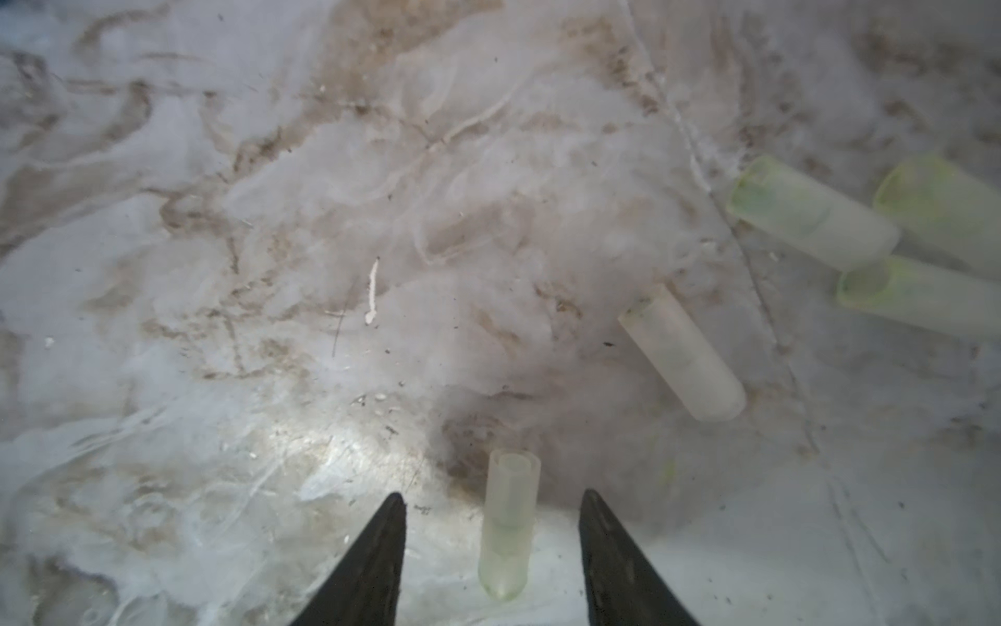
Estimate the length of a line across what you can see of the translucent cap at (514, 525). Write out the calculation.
True size ≈ 1.6 cm
Edge pixels: (482, 523), (534, 527)
Apparent size = sqrt((534 - 482)^2 + (527 - 523)^2) = 52 px
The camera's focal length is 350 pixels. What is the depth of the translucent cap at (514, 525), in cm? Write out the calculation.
Depth = focal length * true size / apparent size = 350 * 1.6 / 52 = 10.8 cm
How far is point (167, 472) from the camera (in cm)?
11.8
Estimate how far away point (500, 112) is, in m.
0.102
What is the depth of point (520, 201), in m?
0.104
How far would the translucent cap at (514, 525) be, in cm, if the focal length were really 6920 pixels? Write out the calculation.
Depth = focal length * true size / apparent size = 6920 * 1.6 / 52 = 212.9 cm
